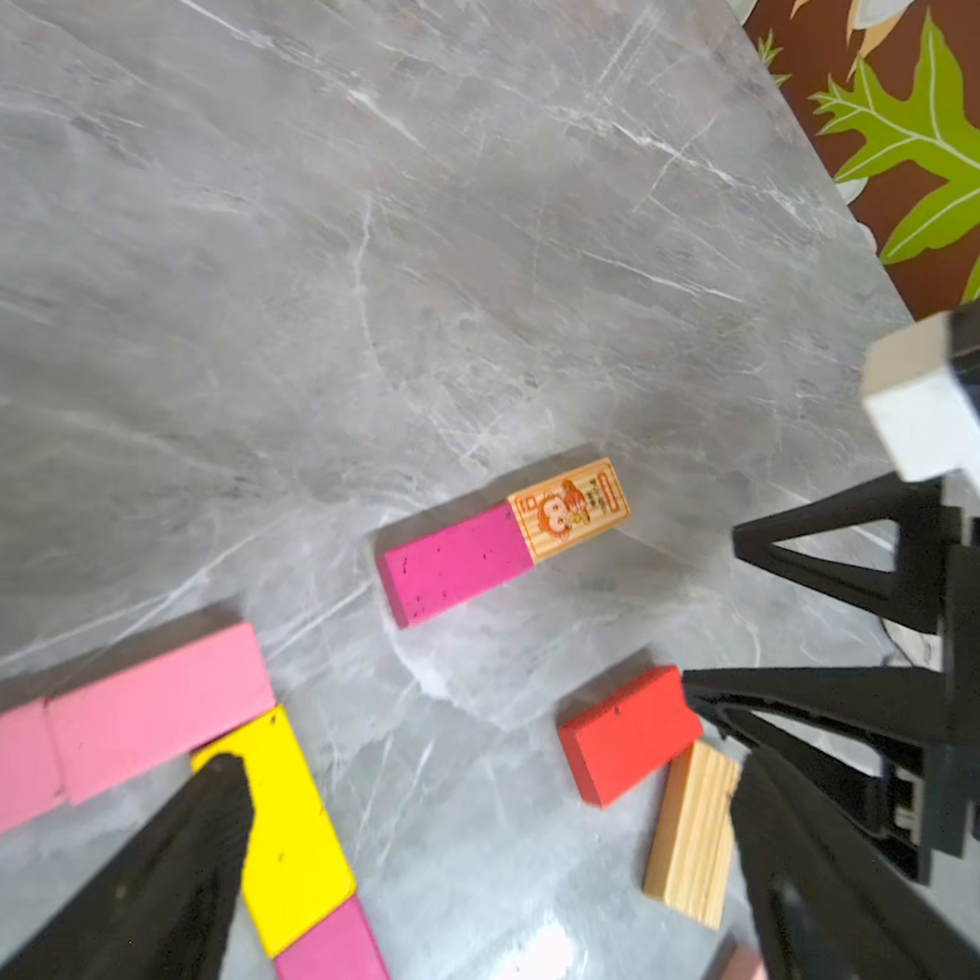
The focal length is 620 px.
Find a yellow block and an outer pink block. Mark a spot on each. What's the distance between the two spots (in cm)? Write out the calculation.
Yellow block: at (299, 872), depth: about 19.7 cm
Outer pink block: at (157, 710), depth: about 19.5 cm
Difference across the image: about 6.6 cm
Depth difference = 19.7 - 19.5 = 0.2 cm
Total distance = sqrt(difference across the image^2 + depth difference^2) = sqrt(6.6^2 + 0.2^2) = 6.6 cm
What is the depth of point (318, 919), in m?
0.195
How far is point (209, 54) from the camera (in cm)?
29.6
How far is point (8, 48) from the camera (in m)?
0.256
